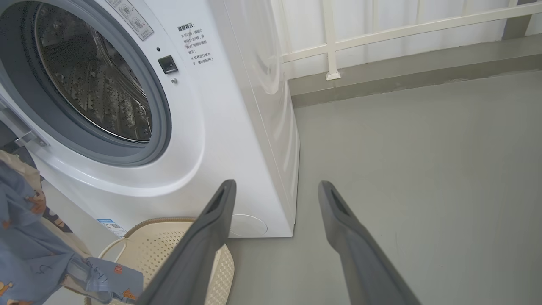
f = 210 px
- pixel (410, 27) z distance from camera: 90 cm
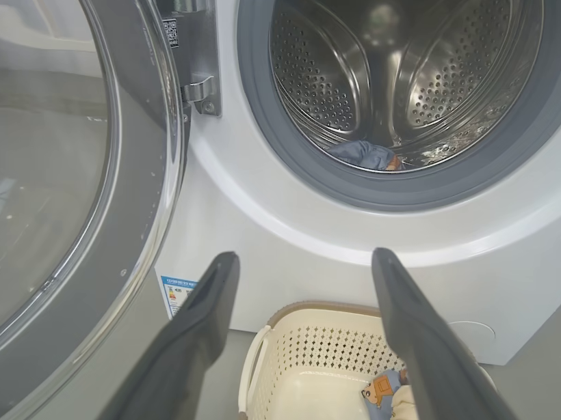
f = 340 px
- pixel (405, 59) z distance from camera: 56 cm
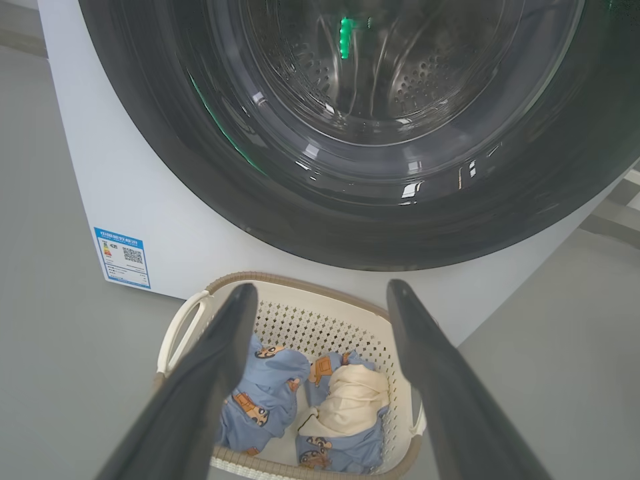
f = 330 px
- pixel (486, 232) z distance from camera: 33 cm
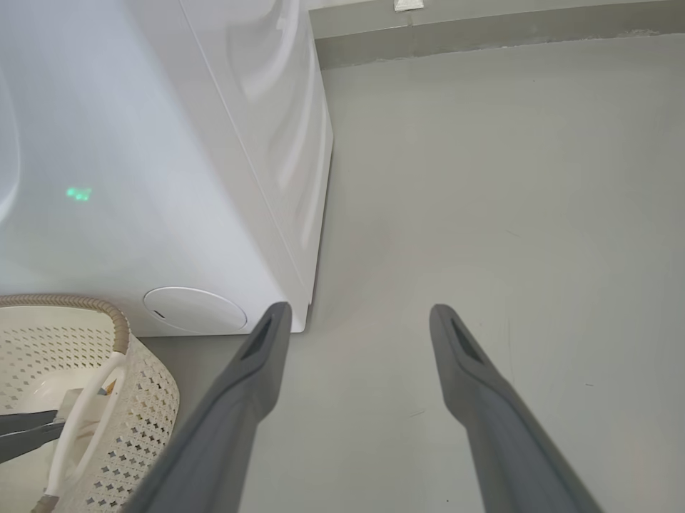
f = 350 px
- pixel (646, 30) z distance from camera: 74 cm
